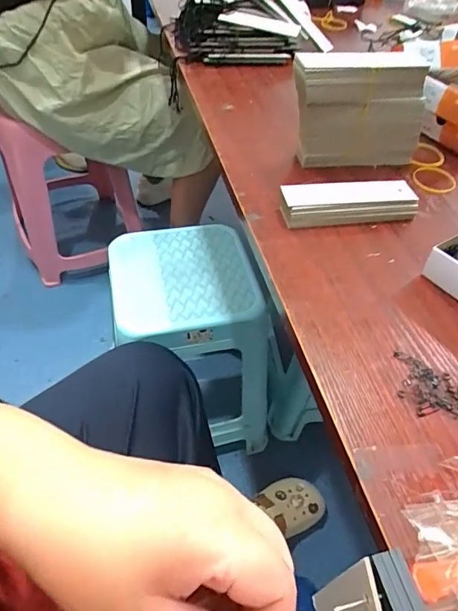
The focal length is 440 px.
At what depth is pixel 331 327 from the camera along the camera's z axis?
32.6 centimetres

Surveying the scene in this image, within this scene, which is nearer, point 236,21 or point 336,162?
point 336,162

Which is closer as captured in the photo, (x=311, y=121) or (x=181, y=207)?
(x=311, y=121)

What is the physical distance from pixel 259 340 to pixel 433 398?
1.502 ft

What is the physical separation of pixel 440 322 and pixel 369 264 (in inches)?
2.96

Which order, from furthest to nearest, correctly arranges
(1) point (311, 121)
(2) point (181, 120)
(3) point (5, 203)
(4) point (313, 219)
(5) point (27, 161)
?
1. (3) point (5, 203)
2. (5) point (27, 161)
3. (2) point (181, 120)
4. (1) point (311, 121)
5. (4) point (313, 219)

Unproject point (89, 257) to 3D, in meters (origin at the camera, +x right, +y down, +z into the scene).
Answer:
(-0.414, -0.142, 1.293)

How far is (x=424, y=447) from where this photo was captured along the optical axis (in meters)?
0.27

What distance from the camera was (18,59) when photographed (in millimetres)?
872

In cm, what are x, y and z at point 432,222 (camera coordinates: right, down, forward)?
(20.1, -8.2, 43.0)

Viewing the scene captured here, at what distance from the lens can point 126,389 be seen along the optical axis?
0.44 meters

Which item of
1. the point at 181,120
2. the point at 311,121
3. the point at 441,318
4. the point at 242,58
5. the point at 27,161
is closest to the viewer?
the point at 441,318

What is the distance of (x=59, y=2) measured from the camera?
32.59 inches

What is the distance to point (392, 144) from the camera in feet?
1.51

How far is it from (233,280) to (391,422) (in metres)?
0.49

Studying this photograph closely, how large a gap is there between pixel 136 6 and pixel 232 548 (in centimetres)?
146.1

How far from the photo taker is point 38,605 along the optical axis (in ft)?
1.11

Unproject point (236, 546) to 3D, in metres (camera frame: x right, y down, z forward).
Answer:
(0.003, 0.092, 0.167)

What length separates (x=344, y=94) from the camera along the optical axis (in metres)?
0.41

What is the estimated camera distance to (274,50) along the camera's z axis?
0.65 meters

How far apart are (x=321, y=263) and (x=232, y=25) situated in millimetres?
488

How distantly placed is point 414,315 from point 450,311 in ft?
0.11

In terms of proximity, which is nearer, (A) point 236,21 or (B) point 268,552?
(B) point 268,552
